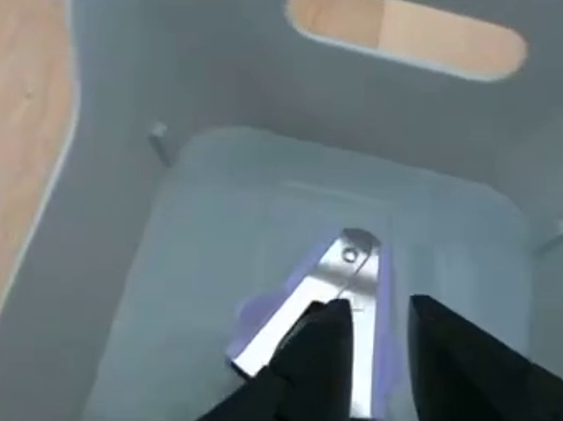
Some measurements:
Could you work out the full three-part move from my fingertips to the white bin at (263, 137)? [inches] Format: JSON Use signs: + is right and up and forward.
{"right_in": -1.2, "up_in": 0.8, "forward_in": 3.1}
